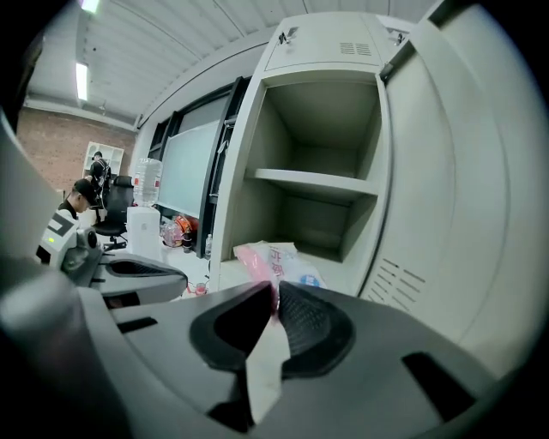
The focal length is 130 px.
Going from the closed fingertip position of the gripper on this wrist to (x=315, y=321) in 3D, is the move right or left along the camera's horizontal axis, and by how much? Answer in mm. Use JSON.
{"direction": "right", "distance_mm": 32}

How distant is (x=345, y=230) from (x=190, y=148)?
2020mm

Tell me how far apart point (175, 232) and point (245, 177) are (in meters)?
1.509

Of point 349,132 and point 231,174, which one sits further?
point 349,132

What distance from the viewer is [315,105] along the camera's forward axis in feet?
0.887

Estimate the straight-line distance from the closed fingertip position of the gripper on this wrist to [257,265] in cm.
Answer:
3.0

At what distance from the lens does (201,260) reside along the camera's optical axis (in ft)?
4.105

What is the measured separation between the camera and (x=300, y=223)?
58.3 cm

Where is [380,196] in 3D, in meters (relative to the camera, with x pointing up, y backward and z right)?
(0.028, -0.144, 0.141)

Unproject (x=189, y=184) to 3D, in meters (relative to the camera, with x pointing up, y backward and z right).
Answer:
(0.416, -1.454, -1.091)

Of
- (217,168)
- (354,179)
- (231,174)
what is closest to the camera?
(354,179)

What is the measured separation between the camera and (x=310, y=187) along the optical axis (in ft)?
0.915

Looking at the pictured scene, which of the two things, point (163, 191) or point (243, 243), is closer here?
point (243, 243)

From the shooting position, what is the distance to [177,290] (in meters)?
0.108

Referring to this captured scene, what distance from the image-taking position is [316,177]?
0.229 metres

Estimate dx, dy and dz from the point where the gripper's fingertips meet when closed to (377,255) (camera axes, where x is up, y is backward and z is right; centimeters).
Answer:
(0.1, -3.8, 14.6)

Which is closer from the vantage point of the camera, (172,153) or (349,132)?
(349,132)

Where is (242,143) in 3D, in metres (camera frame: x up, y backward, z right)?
(0.143, -0.228, -0.063)

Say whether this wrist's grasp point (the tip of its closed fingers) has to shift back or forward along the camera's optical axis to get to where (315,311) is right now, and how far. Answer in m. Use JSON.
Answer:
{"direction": "back", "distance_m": 0.040}

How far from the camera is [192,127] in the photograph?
1597 millimetres

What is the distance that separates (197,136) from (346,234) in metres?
2.005

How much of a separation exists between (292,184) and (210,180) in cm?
115.4

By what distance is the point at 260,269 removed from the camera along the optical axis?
131mm

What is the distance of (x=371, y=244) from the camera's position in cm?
14.7

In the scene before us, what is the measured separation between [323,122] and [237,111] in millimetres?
1382

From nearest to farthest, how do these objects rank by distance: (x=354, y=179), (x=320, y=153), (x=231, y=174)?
(x=354, y=179)
(x=231, y=174)
(x=320, y=153)

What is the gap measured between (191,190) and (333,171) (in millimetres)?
1571
